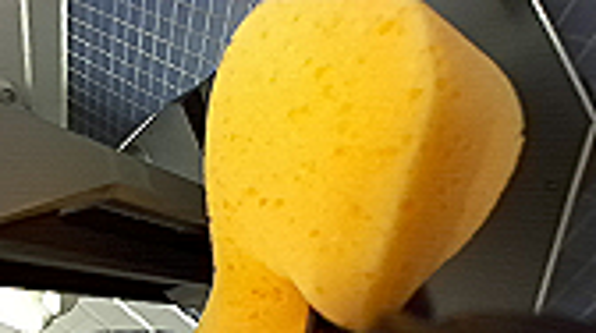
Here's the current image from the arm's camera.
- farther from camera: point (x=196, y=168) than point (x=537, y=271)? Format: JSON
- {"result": true}
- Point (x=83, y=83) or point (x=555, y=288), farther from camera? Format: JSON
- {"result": "point (x=83, y=83)"}
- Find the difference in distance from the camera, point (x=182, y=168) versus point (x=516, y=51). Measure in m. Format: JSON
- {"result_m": 0.237}
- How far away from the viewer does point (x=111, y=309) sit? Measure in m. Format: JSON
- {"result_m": 1.018}
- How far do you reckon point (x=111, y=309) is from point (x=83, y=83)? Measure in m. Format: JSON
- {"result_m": 0.747}
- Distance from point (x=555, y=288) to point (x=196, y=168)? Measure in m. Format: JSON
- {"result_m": 0.680}
